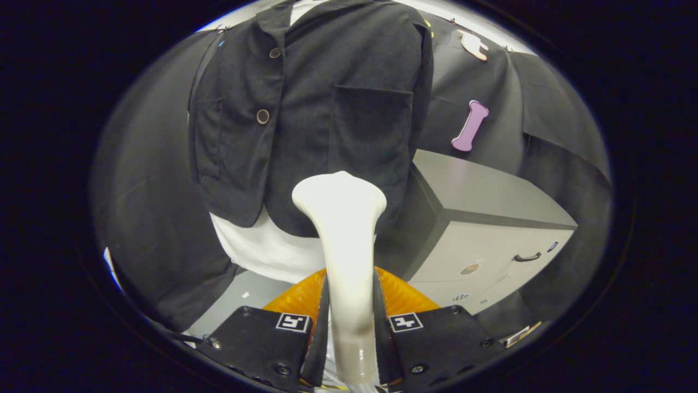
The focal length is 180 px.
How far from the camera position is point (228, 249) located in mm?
303

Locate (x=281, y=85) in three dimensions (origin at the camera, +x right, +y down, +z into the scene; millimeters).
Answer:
(-86, -163, 156)

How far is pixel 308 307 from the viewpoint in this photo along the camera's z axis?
8.3 cm

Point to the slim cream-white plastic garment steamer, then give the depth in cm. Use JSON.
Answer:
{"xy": [349, 262], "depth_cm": 12.2}

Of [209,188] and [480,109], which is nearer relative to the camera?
[209,188]

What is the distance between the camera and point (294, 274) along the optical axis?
326mm

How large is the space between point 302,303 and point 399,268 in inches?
7.79

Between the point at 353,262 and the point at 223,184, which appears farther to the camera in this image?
the point at 223,184

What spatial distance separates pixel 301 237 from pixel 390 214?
144 millimetres

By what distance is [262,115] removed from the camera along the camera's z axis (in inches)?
6.87

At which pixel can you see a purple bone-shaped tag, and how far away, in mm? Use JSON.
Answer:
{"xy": [469, 125], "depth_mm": 585}

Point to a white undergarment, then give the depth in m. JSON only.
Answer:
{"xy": [267, 251], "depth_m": 0.290}

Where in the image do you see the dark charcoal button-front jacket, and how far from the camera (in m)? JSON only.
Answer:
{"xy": [316, 120], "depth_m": 0.185}

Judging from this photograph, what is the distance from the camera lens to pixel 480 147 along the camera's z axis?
653mm

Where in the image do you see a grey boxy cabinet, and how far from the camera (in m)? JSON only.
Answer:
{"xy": [491, 234], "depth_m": 0.181}

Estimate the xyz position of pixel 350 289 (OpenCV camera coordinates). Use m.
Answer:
(-0.002, 0.068, 0.111)

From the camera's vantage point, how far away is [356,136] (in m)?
0.194

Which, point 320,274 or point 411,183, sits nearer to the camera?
point 320,274

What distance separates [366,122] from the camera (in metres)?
0.186

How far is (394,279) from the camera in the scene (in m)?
0.119

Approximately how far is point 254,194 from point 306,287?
0.586ft

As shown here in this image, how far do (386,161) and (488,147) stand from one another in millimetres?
791
